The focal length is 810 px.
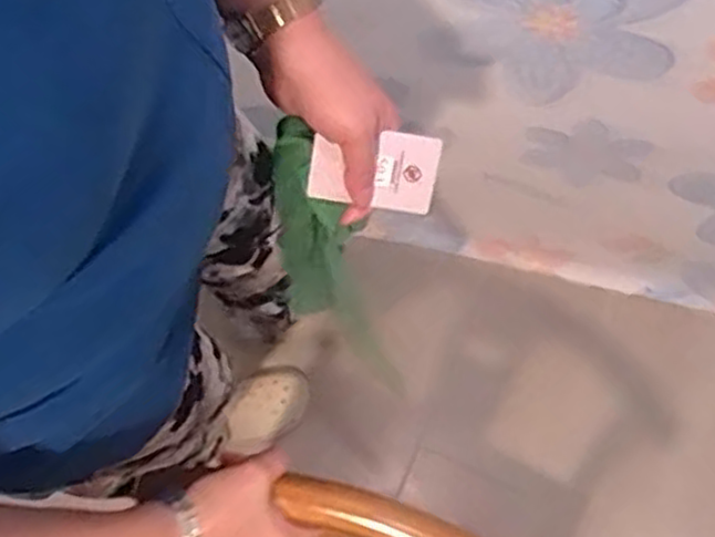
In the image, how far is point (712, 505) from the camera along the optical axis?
1.20m

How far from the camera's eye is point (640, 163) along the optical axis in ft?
3.32

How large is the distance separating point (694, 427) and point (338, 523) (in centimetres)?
85.9

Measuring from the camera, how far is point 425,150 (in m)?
0.52

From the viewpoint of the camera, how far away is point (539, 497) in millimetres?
1225

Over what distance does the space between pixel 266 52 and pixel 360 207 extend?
11.5 cm

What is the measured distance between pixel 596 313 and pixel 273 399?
1.733 ft

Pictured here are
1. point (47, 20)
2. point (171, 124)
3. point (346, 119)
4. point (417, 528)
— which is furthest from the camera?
point (417, 528)

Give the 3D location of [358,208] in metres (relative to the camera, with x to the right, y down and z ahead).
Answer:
(0.000, -0.039, 0.532)

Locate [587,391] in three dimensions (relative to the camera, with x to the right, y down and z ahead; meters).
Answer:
(0.361, 0.193, 1.274)

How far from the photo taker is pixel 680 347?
4.180ft

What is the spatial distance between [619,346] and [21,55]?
3.892ft

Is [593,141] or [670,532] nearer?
[593,141]

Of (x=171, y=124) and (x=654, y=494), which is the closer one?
(x=171, y=124)

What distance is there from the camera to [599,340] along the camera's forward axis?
4.230ft

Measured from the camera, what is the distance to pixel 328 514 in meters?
0.56

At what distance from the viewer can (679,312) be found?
128.6 centimetres

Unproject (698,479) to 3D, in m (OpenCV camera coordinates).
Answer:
(0.511, 0.317, 1.213)

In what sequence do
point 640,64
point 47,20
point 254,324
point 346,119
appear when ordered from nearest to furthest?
1. point 47,20
2. point 346,119
3. point 640,64
4. point 254,324

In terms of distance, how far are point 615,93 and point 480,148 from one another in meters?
0.22

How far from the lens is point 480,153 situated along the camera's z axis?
1086 millimetres

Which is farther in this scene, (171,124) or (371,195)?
(371,195)

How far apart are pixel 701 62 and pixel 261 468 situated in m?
0.61
